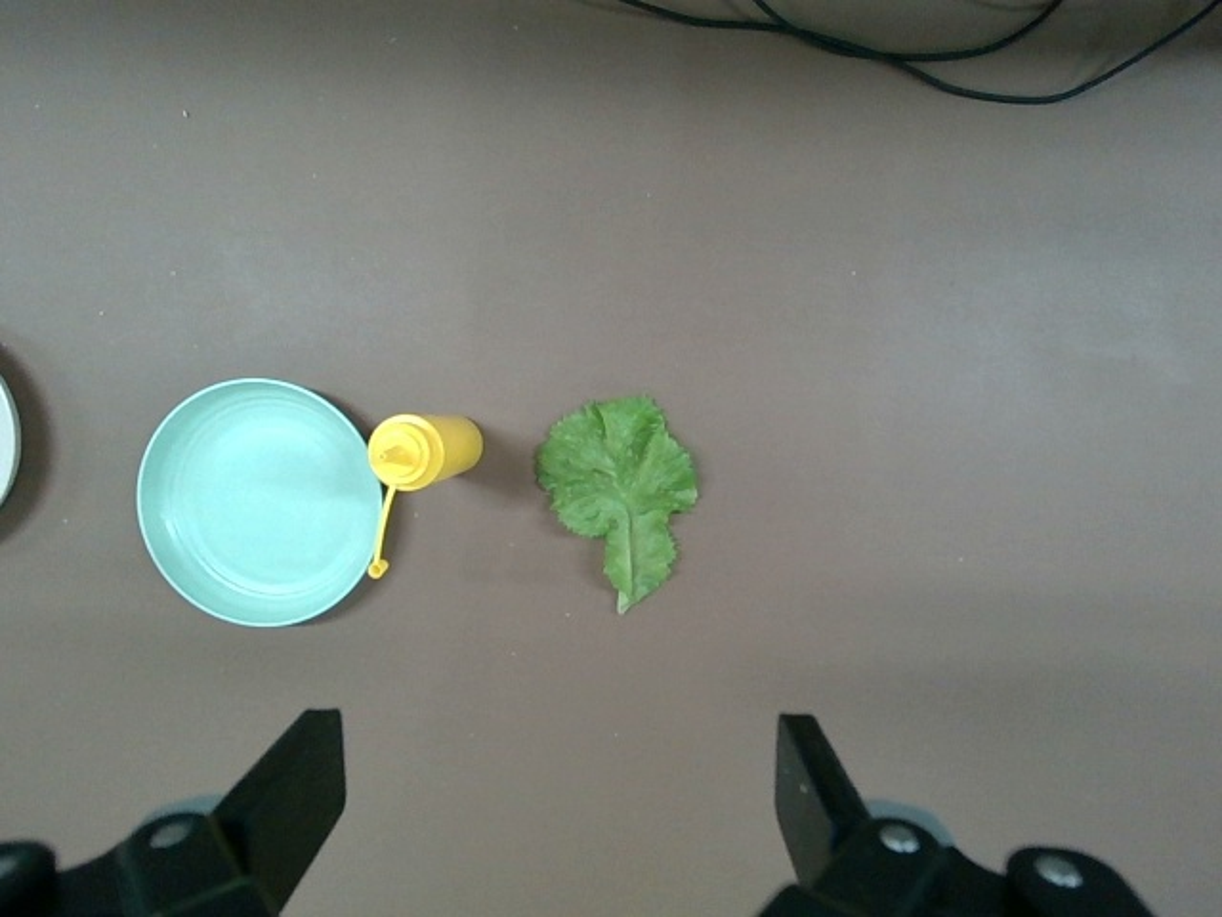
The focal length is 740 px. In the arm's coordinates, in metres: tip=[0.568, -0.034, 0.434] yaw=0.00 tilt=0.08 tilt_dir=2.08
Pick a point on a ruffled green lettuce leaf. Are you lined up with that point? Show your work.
Ruffled green lettuce leaf: at (615, 488)
Spot straight below the gripper: (617, 511)
Gap right in the image ≈ -0.002 m
Gap up in the image ≈ 0.018 m
Image right, in the arm's axes = (cos(yaw), sin(yaw)) = (cos(0.00), sin(0.00)) = (1.000, 0.000)
Image up, in the arm's axes = (-sin(yaw), cos(yaw)) = (0.000, 1.000)
Move = gap right × image right + gap up × image up = -0.002 × (1.000, 0.000) + 0.018 × (0.000, 1.000) = (-0.002, 0.018) m
New position = tip + move = (0.568, -0.034) + (-0.002, 0.018) = (0.566, -0.016) m
Length of the move = √((-0.002)² + 0.018²) = 0.018 m
Lined up (within 0.02 m)? 0.018 < 0.02, so yes
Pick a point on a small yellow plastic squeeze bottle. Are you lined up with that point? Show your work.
Small yellow plastic squeeze bottle: at (424, 453)
Spot straight below the gripper: (617, 511)
Gap right in the image ≈ -0.112 m
Gap up in the image ≈ 0.052 m
Image right, in the arm's axes = (cos(yaw), sin(yaw)) = (cos(0.00), sin(0.00)) = (1.000, 0.000)
Image up, in the arm's axes = (-sin(yaw), cos(yaw)) = (0.000, 1.000)
Move = gap right × image right + gap up × image up = -0.112 × (1.000, 0.000) + 0.052 × (0.000, 1.000) = (-0.112, 0.052) m
New position = tip + move = (0.568, -0.034) + (-0.112, 0.052) = (0.456, 0.018) m
Length of the move = √((-0.112)² + 0.052²) = 0.123 m
Lined up (within 0.02 m)? 0.123 ≥ 0.02, so no
